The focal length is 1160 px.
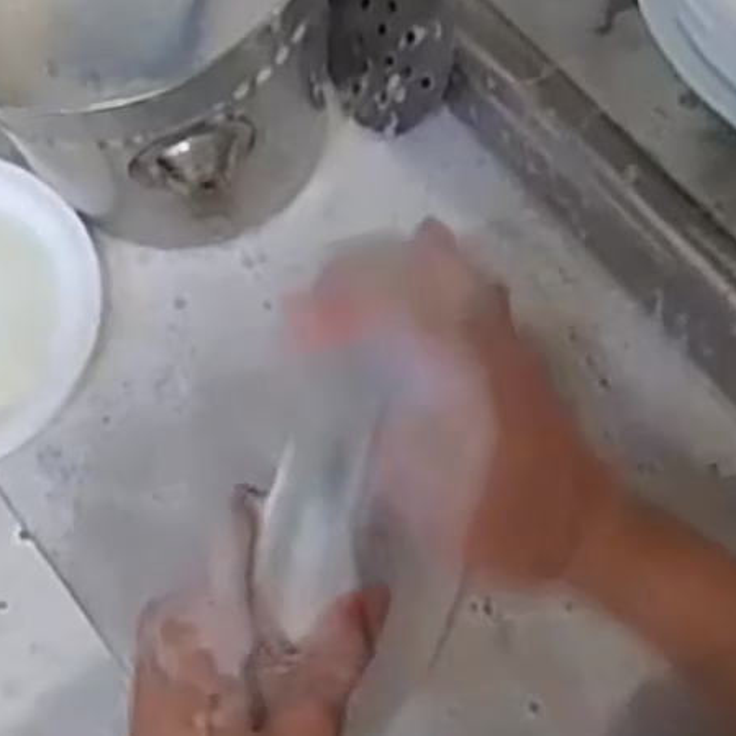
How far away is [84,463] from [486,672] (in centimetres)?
23.6

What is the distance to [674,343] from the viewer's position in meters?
0.627

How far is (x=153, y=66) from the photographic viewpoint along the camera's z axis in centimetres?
56.1

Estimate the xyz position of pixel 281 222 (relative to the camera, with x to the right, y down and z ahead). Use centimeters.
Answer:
(-5.0, -8.4, 67.0)

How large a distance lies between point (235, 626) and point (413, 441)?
84mm

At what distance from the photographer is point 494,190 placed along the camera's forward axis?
0.667 metres

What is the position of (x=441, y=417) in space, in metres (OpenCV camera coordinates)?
(0.024, 0.016, 0.387)

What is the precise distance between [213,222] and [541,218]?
0.601 feet

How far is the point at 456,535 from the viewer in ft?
1.287

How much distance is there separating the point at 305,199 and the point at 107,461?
18.9 cm

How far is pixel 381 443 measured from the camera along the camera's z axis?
0.390m

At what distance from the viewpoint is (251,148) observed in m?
0.564

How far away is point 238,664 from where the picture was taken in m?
0.374

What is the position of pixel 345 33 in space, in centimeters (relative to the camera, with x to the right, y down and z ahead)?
(-1.4, -19.6, 68.4)

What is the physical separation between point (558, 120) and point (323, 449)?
1.005 ft

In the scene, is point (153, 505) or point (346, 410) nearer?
point (346, 410)

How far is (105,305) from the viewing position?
2.112ft

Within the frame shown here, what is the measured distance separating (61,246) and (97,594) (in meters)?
0.192

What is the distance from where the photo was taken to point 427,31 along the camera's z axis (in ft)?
2.150
